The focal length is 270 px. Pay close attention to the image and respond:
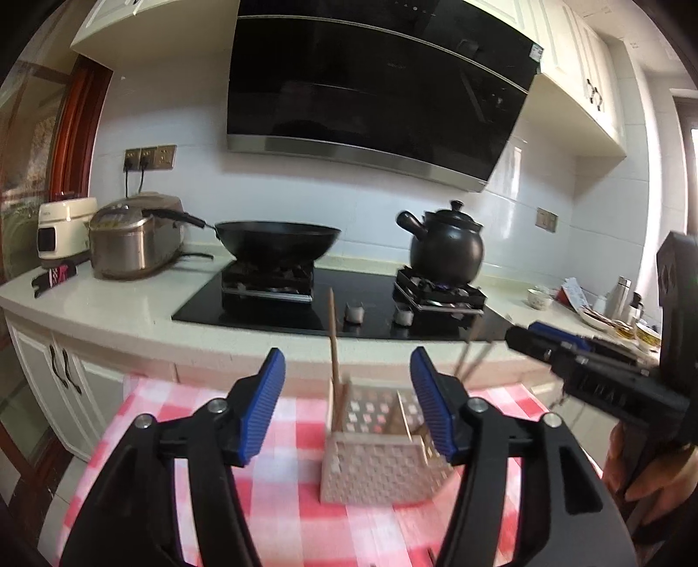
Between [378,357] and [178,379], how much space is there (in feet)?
1.183

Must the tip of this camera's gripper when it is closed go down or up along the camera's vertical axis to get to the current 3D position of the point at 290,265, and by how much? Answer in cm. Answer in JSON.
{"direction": "up", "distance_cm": 8.3}

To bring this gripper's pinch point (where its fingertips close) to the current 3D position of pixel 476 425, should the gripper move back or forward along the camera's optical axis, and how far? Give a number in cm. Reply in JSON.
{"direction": "back", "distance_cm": 5.9}

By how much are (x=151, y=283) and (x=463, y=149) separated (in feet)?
3.282

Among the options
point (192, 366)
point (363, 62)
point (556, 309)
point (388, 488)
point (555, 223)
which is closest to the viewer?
point (388, 488)

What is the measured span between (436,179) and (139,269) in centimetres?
96.4

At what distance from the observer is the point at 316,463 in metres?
0.307

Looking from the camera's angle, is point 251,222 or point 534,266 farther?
point 534,266

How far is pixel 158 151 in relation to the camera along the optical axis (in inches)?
28.63

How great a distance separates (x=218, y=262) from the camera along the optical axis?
80.5 cm

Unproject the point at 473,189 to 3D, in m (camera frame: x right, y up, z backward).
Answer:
(0.465, 0.365, -0.880)

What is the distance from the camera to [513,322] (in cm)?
66.0

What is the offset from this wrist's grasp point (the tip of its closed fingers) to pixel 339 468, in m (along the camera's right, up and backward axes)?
(-0.008, -0.138, -0.084)

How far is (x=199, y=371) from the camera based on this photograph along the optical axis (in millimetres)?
389

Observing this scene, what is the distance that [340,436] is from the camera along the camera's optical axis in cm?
19.8

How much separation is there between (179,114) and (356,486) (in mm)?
1162

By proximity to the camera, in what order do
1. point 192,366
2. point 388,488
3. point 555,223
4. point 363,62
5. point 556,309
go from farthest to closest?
point 555,223 > point 556,309 > point 363,62 > point 192,366 > point 388,488

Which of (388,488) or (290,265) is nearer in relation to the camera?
(388,488)

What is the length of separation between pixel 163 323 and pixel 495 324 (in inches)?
29.47

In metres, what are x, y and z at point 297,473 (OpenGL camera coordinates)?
(-0.066, -0.242, -0.285)

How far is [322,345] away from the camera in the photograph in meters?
0.438

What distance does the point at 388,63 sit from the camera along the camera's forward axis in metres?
0.542

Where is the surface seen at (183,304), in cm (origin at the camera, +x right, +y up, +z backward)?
(-33.0, -3.5, -46.8)

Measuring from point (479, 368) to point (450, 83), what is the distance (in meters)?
0.761

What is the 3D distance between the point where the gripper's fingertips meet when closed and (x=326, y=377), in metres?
0.295

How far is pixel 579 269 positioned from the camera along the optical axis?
3.349 feet

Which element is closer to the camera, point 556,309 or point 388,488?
point 388,488
